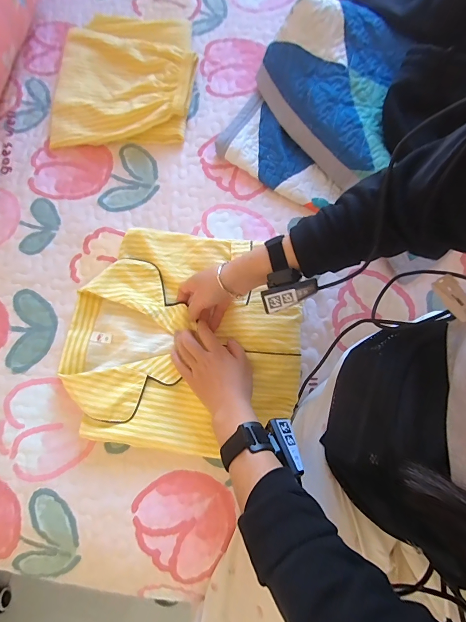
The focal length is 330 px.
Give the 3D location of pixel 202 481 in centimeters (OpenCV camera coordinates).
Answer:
(-4.3, 24.2, 46.3)

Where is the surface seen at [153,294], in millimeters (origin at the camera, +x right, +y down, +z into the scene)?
(-126, -26, 517)

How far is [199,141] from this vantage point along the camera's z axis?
602 mm

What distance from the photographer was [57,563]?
1.484 feet

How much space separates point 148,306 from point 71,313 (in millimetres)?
136

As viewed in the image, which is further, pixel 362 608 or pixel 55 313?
pixel 55 313

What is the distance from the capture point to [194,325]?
504 millimetres

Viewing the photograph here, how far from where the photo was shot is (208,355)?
450mm

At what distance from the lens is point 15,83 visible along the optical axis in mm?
627

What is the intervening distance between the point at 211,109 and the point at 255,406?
1.789ft

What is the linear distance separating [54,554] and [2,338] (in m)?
0.324

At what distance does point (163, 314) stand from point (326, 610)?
0.387 m

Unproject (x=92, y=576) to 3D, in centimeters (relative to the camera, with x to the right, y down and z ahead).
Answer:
(-19.5, 36.6, 45.1)

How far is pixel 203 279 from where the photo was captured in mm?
465

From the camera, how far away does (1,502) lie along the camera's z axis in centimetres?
46.0

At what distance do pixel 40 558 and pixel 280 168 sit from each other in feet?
2.275

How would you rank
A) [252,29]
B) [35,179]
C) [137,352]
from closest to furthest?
1. [137,352]
2. [35,179]
3. [252,29]

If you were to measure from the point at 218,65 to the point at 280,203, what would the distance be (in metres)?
0.321

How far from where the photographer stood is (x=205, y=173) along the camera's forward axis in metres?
0.584

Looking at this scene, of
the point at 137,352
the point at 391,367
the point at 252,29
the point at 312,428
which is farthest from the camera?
the point at 252,29

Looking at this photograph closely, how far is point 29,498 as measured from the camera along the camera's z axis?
0.452m

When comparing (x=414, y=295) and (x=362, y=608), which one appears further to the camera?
(x=414, y=295)

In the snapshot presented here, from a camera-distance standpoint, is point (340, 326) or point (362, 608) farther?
point (340, 326)
